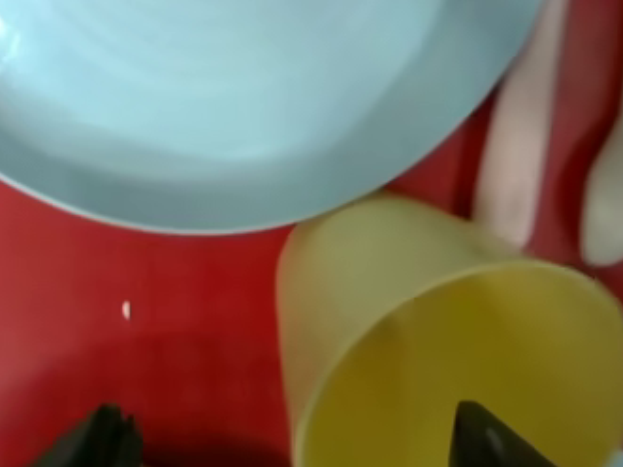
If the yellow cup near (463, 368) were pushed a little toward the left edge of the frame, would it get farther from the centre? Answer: no
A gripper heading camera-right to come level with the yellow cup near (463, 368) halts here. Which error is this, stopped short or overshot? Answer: stopped short
